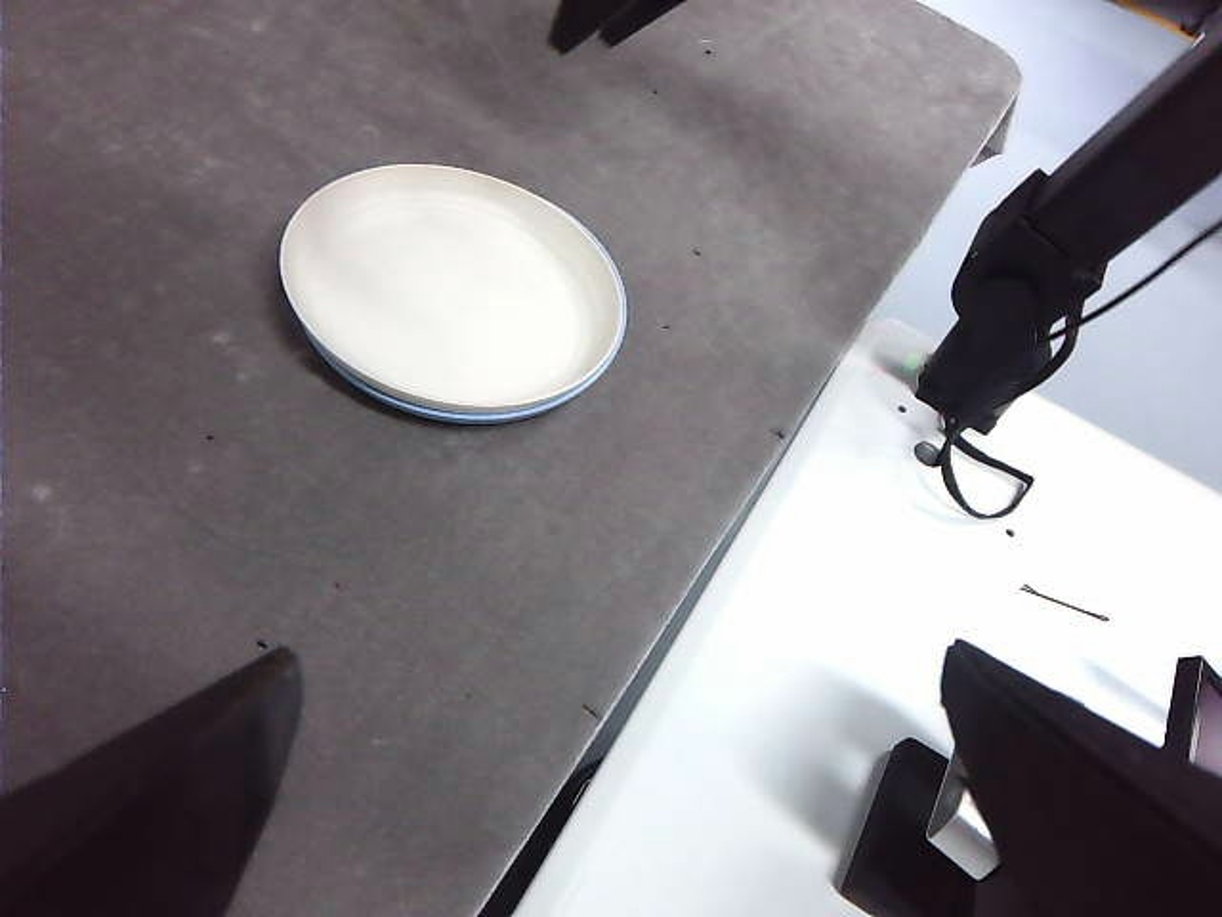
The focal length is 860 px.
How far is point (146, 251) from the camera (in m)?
0.52
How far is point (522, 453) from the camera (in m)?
0.51
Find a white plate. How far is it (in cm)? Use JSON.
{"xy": [440, 281], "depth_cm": 55.3}
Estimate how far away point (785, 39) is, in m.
0.82
